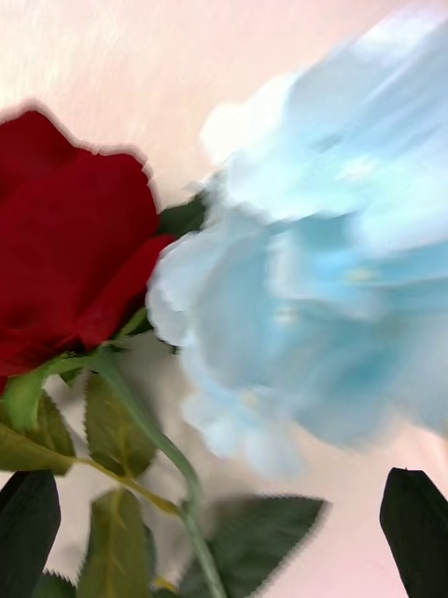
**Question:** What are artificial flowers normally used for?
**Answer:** Decoration

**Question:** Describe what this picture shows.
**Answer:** A red rose with a green stem and leaves lies beside a cluster of pale blue flowers on a light pinkish surface, with two dark gripper tips at the lower edges.

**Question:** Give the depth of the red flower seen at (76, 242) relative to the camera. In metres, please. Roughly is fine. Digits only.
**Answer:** 0.09

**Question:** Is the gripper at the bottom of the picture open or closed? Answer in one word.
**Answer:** Open

